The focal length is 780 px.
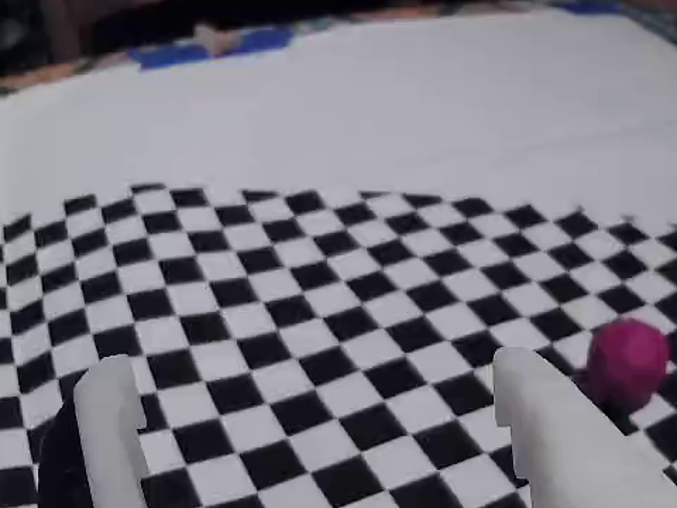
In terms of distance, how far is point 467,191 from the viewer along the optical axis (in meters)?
0.430

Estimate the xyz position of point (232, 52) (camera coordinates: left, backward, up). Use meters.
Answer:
(0.090, -0.613, 0.164)

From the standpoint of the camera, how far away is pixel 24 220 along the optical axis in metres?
0.403

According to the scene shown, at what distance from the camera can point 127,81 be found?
56.4cm

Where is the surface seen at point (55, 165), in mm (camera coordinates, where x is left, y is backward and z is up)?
(181, -453, 54)

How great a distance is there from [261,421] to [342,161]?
209 millimetres

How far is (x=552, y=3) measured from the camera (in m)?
0.764

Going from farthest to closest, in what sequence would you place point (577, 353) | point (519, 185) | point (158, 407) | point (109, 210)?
point (519, 185)
point (109, 210)
point (577, 353)
point (158, 407)

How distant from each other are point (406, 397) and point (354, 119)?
256 mm

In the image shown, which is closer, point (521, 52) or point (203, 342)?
point (203, 342)

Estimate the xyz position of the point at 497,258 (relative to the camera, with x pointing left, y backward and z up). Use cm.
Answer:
(-7.7, -37.5, -0.2)

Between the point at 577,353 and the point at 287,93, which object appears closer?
the point at 577,353

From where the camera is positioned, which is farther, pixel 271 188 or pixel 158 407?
pixel 271 188

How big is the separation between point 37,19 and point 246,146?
73.2cm

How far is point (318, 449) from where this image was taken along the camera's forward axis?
27.4cm

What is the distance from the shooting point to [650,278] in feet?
1.173

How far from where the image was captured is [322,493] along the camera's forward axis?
0.840 feet

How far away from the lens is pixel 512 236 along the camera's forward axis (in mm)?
391

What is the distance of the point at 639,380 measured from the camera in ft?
0.886

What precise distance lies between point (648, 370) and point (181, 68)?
44.1 centimetres

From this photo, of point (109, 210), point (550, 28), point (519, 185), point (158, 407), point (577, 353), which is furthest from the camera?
point (550, 28)

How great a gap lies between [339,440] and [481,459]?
2.06 inches

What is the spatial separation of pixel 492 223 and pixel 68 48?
45.5cm
